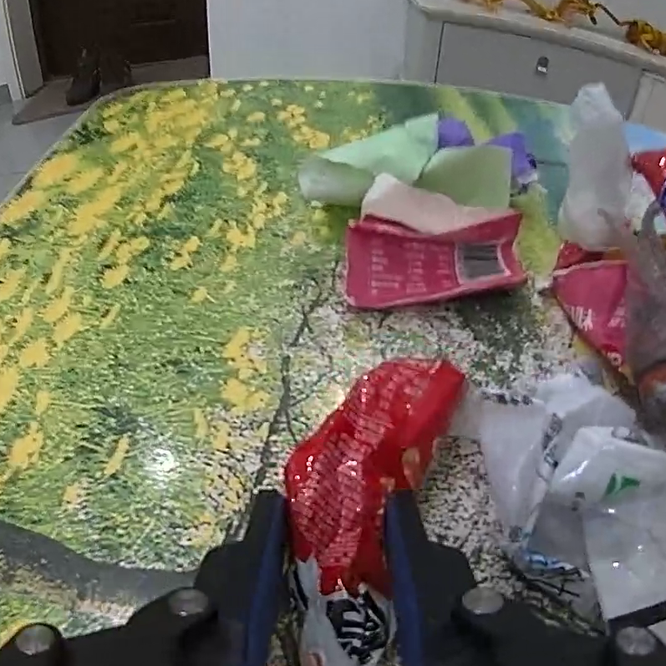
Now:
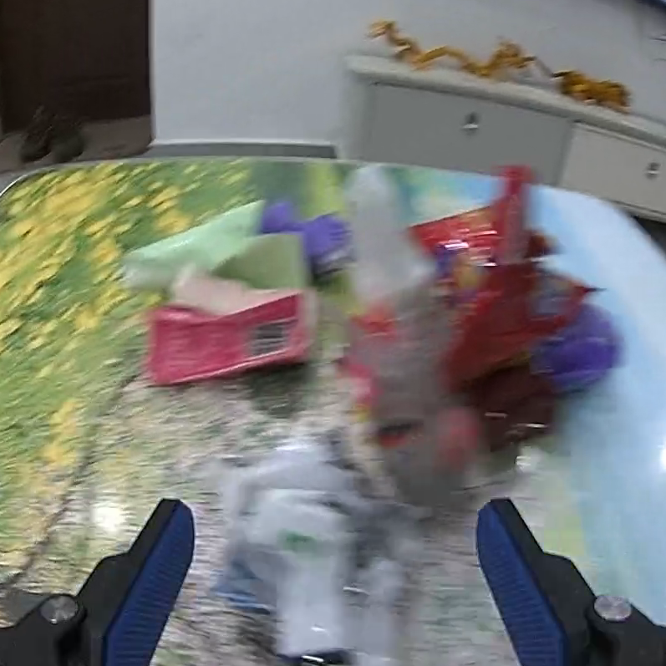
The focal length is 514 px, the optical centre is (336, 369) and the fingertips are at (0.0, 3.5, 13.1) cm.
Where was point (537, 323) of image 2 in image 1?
out of view
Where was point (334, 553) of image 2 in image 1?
[646, 499]
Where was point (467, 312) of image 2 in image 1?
out of view
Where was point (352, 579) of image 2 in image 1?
[659, 527]
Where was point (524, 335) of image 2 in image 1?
out of view
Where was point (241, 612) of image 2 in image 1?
[518, 576]
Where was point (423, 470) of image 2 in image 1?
out of view
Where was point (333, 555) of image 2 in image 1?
[645, 501]
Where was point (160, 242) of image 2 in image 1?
[323, 153]
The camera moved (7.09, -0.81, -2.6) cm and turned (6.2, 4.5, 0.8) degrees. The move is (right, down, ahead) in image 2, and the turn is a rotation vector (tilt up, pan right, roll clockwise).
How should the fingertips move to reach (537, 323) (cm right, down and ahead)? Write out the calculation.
In image 1: out of view, so can't triangulate
Depth ≈ 18.2 cm
Right of the camera ≈ 7.5 cm
Down from the camera ≈ -1.7 cm
Offset = (right, down, depth) - fingertips = (7.5, -1.7, 18.2) - (0.0, 3.5, 13.1) = (7.5, -5.2, 5.1) cm
Between the fingers? no
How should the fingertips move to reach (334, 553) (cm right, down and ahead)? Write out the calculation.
In image 1: (646, 499)
Lens distortion: too large to triangulate
Depth ≈ 13.8 cm
Right of the camera ≈ -0.1 cm
Down from the camera ≈ 5.2 cm
Offset = (right, down, depth) - fingertips = (-0.1, 5.2, 13.8) - (0.0, 3.5, 13.1) = (-0.1, 1.7, 0.7) cm
Between the fingers? no
